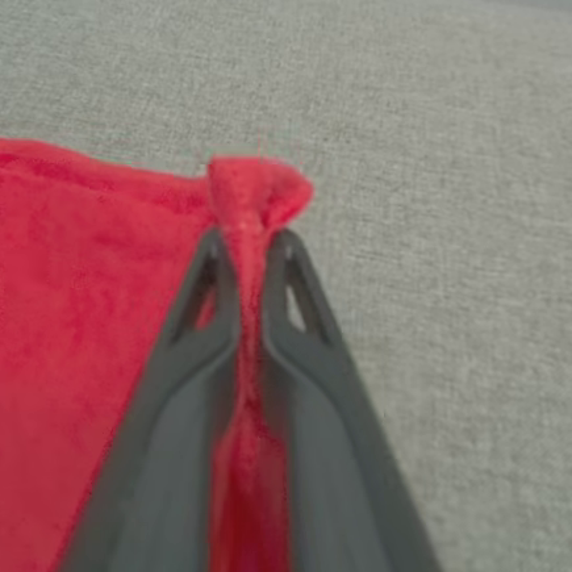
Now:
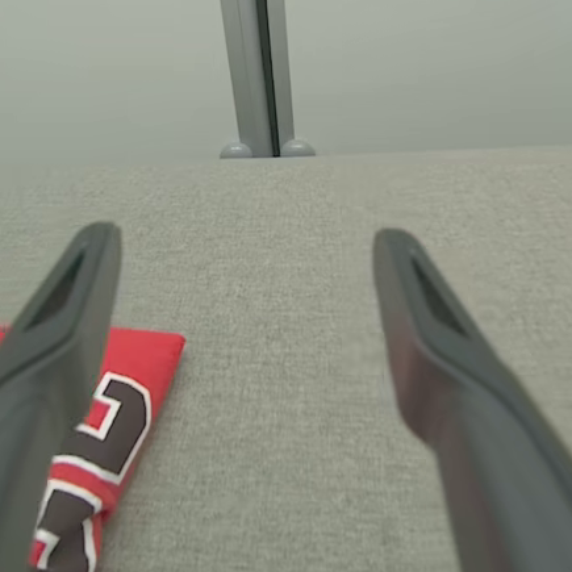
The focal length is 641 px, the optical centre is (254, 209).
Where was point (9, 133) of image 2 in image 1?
out of view
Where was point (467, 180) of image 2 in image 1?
[471, 80]
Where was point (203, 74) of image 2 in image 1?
out of view
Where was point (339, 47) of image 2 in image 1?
out of view
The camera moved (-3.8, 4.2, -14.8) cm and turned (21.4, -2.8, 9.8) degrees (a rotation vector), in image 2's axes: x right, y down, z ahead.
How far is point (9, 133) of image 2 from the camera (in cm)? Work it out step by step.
Match in image 1: out of view, so can't triangulate
Depth by eye: about 76.9 cm
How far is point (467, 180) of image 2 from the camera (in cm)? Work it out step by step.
Match in image 1: (471, 80)
Lens distortion: small
Without the rotation = (471, 80) rotated by (-21.4, 2.8, -9.8) degrees = (498, 283)
Disparity in y = 283 - 180 = 103 px
Pixels from centre = 283 - 209 = 74 px
Depth = (focal length * move down - pixels from centre * move ahead) / disparity = (641 * 4.2 - 74 * (-14.8)) / 103 = (2692.2 - (-1095.2)) / 103 = 3787.4 / 103 = 36.8 cm
